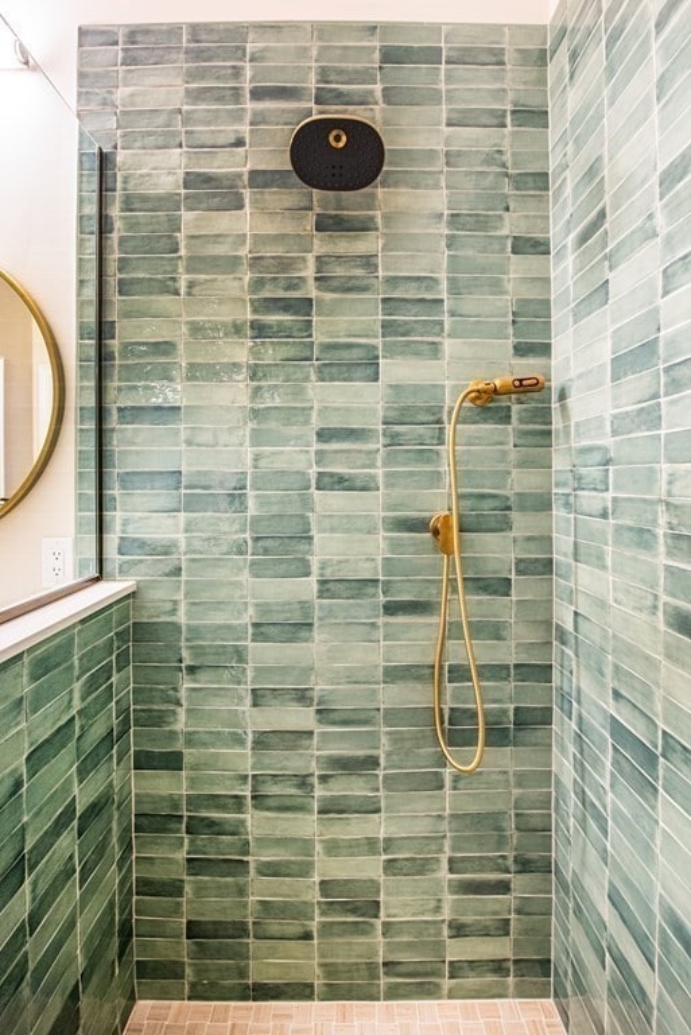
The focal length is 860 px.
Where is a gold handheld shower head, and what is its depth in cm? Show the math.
Pixel: (503, 387)
Edges: (469, 394), (543, 380)
Size in the image = √((543 - 469)² + (394 - 380)²) = 75 px
Actual size ≈ 17.2 cm
Depth = focal length × actual size / size in the image = 860 × 17.2 / 75 = 197.2 cm
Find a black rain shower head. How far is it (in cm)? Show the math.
Pixel: (337, 152)
Edges: (291, 148), (383, 157)
Size in the image = √((383 - 291)² + (157 - 148)²) = 92 px
Actual size ≈ 21.0 cm
Depth = focal length × actual size / size in the image = 860 × 21.0 / 92 = 196.3 cm
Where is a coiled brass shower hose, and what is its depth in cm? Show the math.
Pixel: (451, 550)
Edges: (449, 763), (481, 383)
Size in the image = √((481 - 449)² + (763 - 383)²) = 381 px
Actual size ≈ 89.5 cm
Depth = focal length × actual size / size in the image = 860 × 89.5 / 381 = 202.0 cm
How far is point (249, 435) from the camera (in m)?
2.093
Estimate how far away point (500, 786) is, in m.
2.100
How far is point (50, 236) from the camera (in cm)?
192.9
